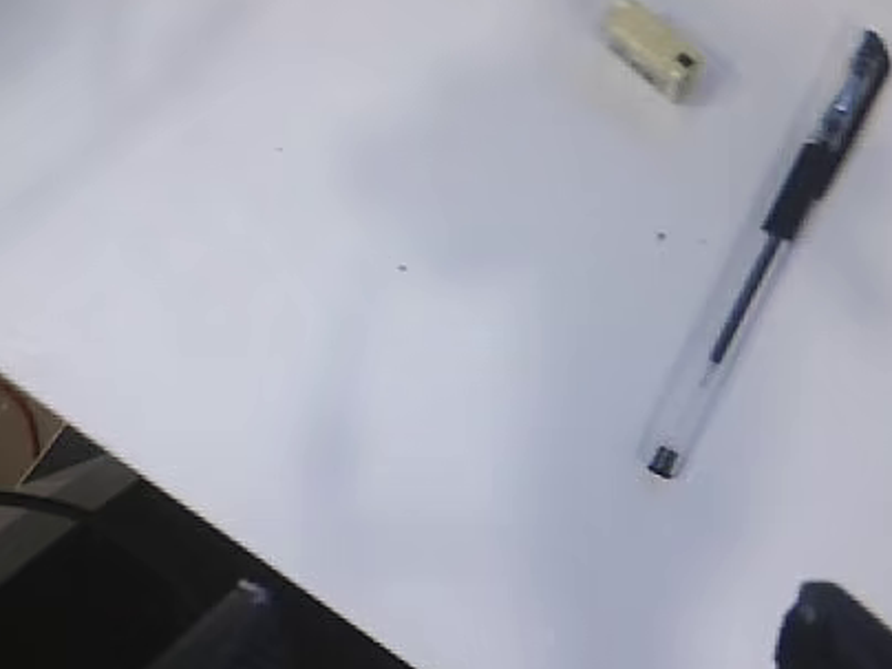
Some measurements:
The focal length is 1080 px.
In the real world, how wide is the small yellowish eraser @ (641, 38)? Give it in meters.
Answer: 0.017 m.
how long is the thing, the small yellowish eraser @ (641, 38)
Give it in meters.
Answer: 0.033 m.
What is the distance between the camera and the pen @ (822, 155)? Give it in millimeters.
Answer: 333 mm.
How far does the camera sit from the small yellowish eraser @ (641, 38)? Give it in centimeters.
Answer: 32.4 cm.
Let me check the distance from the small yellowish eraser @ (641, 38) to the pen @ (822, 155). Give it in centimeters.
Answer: 6.6 cm.
